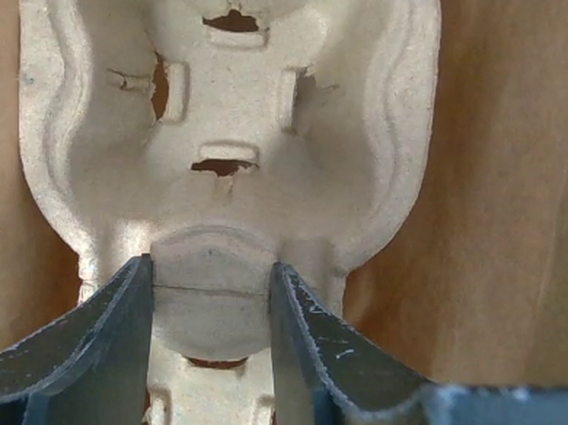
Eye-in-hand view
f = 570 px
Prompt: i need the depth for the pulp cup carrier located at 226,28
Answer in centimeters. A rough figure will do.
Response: ~16 cm.

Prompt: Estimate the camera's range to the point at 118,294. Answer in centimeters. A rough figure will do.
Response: ~11 cm.

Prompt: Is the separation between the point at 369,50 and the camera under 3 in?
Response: No.

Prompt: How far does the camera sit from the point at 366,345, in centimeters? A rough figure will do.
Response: ~9 cm.

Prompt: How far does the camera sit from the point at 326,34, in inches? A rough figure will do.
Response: ~6 in.

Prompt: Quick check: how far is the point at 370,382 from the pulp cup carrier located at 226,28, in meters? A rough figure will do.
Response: ~0.12 m.

